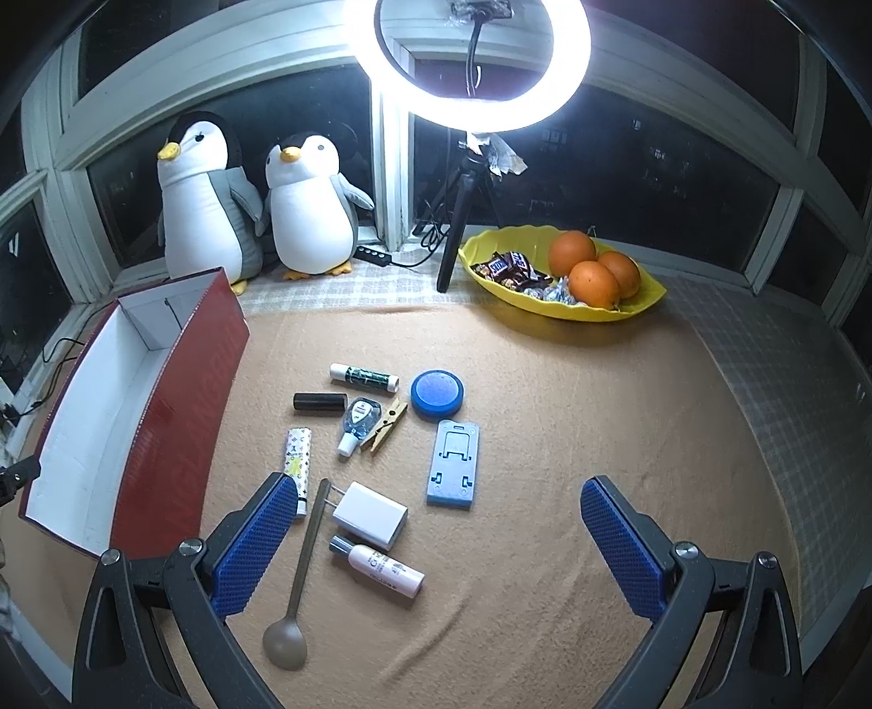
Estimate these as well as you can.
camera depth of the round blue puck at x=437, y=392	314 mm.
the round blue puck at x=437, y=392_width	49 mm.
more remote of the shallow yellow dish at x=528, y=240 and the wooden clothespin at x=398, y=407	The shallow yellow dish.
